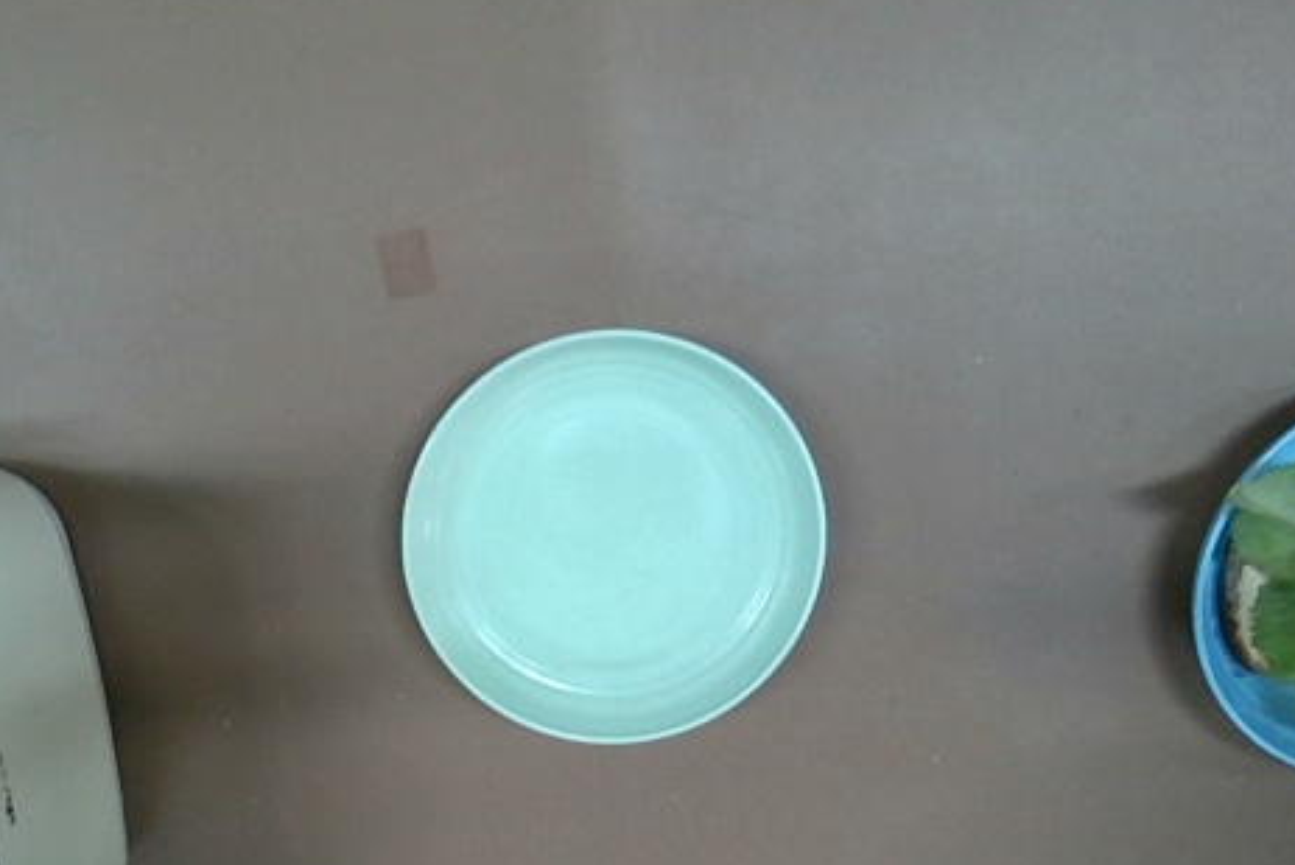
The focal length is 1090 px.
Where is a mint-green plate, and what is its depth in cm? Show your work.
Position in the image: (613, 536)
Endpoints: (404, 536), (826, 536)
Span in pixels = 826 − 404 = 422 px
Physical span ≈ 19.9 cm
Depth = focal length × physical span / span in pixels = 1090 × 19.9 / 422 = 51.4 cm
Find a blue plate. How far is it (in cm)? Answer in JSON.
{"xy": [1260, 704], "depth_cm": 52.9}
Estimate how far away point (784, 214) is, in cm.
49.4
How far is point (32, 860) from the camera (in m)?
0.46
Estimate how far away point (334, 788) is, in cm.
57.4
